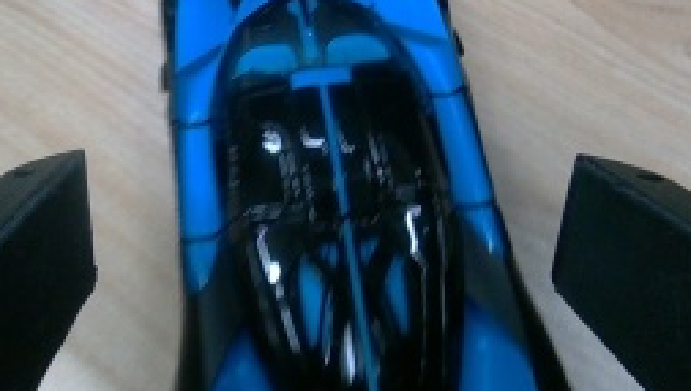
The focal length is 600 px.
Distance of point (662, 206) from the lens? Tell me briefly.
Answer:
Close to 3.1 inches.
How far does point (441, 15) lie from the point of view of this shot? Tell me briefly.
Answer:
Maybe 5.2 inches.
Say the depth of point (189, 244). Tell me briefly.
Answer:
I'd say 4.3 inches.
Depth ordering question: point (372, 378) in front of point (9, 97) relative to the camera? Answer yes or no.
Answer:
yes
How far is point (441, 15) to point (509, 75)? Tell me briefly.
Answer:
That's roughly 1.4 inches.
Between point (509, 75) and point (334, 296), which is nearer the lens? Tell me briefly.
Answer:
Point (334, 296), by the look of it.
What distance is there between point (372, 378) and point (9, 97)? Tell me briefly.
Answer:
Roughly 4.7 inches.
